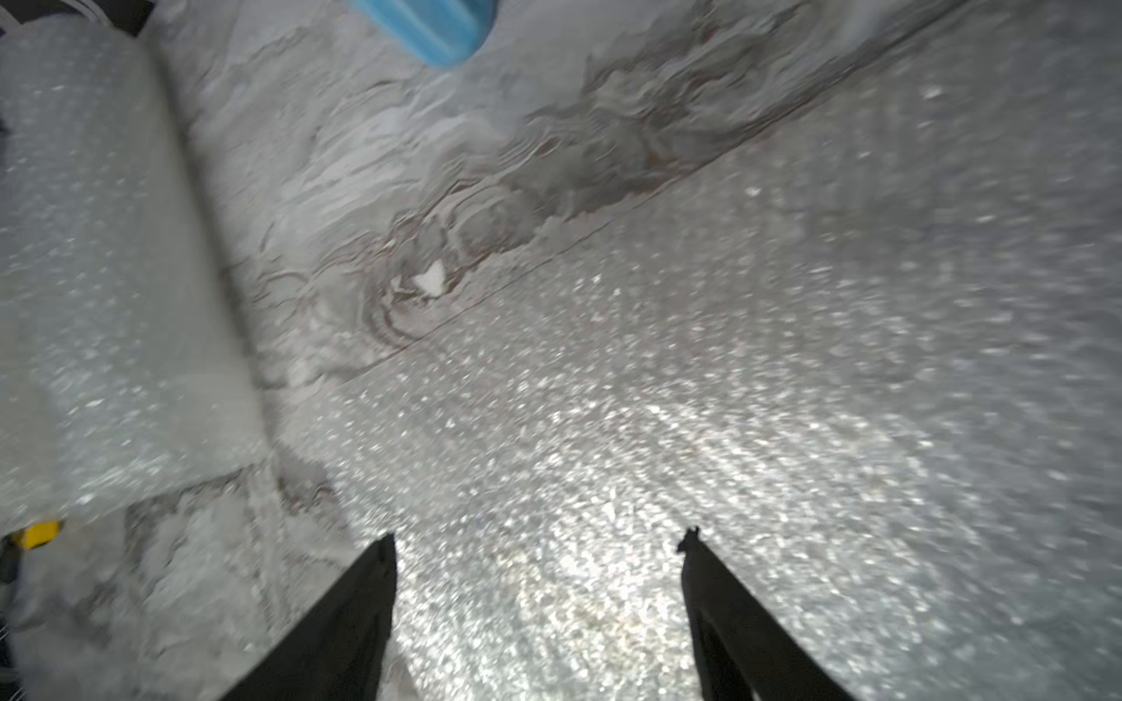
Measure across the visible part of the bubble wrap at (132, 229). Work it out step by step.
True size: about 30.4 cm
Endpoints: (132, 40), (132, 501)
Size in the image = 501 - 40 = 461 px
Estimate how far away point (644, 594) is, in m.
0.191
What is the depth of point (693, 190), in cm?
17.3
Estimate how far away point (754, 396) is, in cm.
16.9
